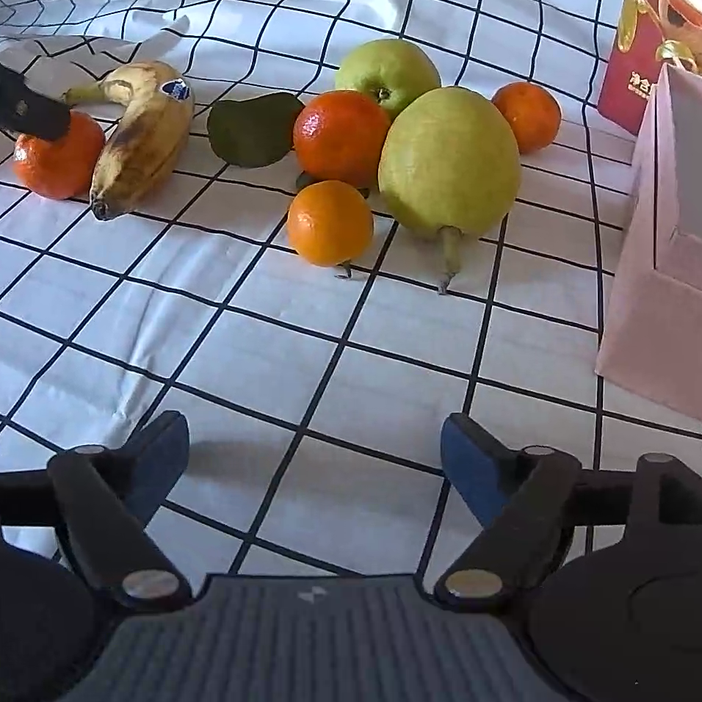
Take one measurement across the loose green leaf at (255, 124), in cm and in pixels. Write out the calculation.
Physical span ≈ 3.6 cm
Endpoints: (252, 97), (261, 167)
Span in the image = √((261 − 252)² + (167 − 97)²) = 71 px
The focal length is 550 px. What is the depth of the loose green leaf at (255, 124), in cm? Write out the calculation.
Distance from the camera = focal length × physical span ÷ span in the image = 550 × 3.6 ÷ 71 = 27.9 cm
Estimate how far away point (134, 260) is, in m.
0.225
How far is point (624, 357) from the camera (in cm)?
16.8
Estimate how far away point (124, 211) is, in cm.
22.9
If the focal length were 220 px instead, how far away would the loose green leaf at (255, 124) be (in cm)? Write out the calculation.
Distance from the camera = focal length × physical span ÷ span in the image = 220 × 3.6 ÷ 71 = 11.2 cm
